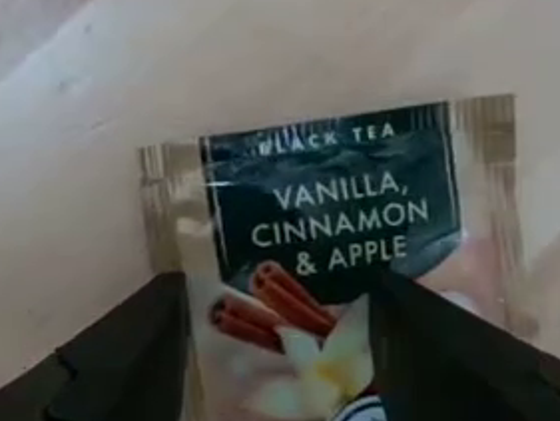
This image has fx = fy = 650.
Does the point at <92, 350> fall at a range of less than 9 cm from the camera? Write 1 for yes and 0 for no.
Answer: 1
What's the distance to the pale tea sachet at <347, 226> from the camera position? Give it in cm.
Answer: 11.2 cm
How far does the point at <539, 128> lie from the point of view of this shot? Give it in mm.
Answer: 118 mm
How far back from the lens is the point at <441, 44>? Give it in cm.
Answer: 11.3 cm
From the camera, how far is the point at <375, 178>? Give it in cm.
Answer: 11.2 cm
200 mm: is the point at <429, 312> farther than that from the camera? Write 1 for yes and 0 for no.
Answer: 0
